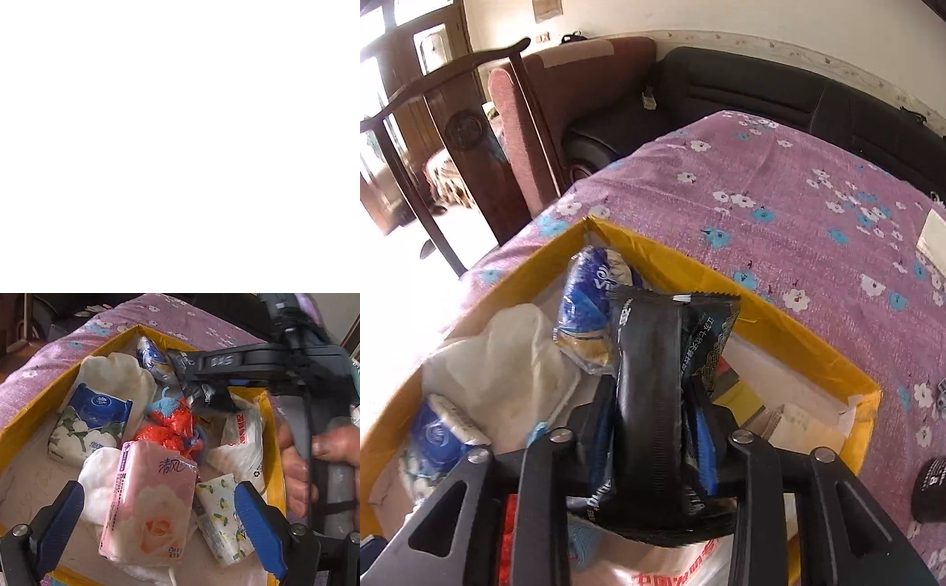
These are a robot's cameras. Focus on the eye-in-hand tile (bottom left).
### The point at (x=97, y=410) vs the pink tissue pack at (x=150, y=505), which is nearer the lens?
The pink tissue pack at (x=150, y=505).

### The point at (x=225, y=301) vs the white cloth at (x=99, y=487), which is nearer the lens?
The white cloth at (x=99, y=487).

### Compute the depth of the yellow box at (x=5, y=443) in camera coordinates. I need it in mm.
Around 115 mm.

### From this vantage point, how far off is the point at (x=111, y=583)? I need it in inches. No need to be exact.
Around 5 in.

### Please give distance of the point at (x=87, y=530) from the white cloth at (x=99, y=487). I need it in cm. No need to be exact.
Around 4 cm.

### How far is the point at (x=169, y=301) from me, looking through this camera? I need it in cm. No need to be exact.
Around 60 cm.

